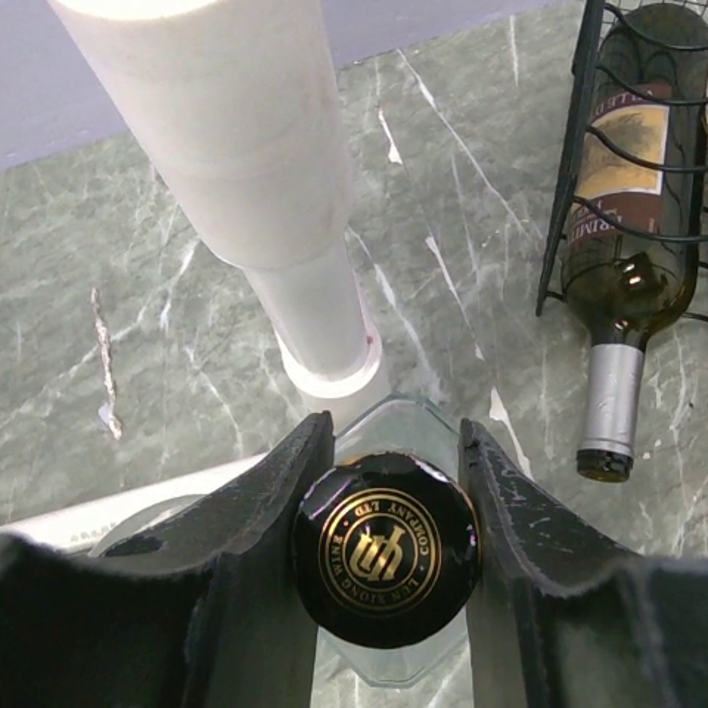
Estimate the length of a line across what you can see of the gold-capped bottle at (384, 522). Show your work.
Actual size ≈ 3.0 cm
Edge pixels: (384, 453), (384, 648)
Size in the image = 648 - 453 = 195 px
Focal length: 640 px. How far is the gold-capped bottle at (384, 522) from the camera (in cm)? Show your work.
Distance = focal length * actual size / size in the image = 640 * 3.0 / 195 = 9.8 cm
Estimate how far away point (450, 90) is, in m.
0.465
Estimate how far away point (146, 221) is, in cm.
43.5
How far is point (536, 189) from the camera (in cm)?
43.6
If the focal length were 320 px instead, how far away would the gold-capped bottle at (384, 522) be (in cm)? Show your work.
Distance = focal length * actual size / size in the image = 320 * 3.0 / 195 = 4.9 cm
